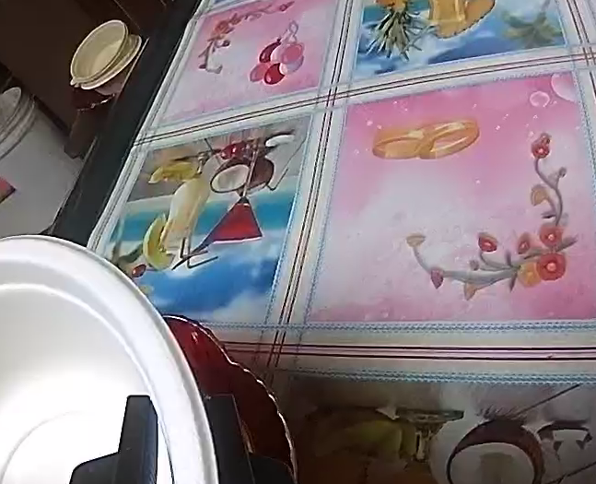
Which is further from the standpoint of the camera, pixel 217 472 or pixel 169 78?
pixel 169 78

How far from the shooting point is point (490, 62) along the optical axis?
0.892ft

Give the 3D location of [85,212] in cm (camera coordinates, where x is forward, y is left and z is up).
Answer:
(36.0, 14.1, 2.0)

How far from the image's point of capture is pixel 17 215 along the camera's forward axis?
1930 millimetres

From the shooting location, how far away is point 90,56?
1.00 m

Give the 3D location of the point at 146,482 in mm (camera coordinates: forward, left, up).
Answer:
(83, 23, -39)

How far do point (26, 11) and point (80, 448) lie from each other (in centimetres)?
152.2

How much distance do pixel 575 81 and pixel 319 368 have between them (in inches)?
7.02

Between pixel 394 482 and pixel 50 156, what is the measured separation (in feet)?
6.01

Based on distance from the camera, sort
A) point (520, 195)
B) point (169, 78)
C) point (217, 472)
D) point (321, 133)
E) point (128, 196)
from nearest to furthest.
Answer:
point (217, 472) < point (520, 195) < point (321, 133) < point (128, 196) < point (169, 78)

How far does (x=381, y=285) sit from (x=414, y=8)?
0.19 metres

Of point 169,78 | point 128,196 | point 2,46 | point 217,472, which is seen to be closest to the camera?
point 217,472

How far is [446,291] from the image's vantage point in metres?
0.22

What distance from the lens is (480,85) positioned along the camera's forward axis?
266mm

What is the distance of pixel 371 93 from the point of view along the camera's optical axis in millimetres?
298

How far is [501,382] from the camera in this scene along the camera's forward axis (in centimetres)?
18.7

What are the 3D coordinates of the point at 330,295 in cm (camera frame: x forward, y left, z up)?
(24.0, -1.4, -2.2)

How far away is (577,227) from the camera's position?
0.21m

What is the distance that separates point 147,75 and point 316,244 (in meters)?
0.25

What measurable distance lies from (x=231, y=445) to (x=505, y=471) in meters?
0.12

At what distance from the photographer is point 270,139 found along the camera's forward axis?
0.31 m

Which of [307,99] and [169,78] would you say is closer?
[307,99]

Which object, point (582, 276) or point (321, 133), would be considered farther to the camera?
point (321, 133)
